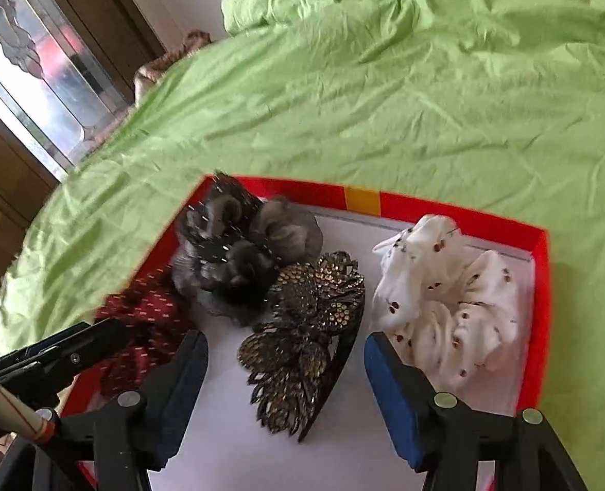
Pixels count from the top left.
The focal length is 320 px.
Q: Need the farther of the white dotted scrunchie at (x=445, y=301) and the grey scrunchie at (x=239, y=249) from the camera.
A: the grey scrunchie
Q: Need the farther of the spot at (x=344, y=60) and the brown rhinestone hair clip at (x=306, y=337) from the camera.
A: the spot at (x=344, y=60)
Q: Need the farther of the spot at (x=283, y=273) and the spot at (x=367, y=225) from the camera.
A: the spot at (x=367, y=225)
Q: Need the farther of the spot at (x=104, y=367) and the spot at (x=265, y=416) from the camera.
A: the spot at (x=104, y=367)
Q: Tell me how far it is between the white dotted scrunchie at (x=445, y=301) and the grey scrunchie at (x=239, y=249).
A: about 4.4 in
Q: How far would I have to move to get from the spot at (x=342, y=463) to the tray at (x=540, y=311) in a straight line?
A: about 5.1 in
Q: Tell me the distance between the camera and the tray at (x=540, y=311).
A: about 5.1 in
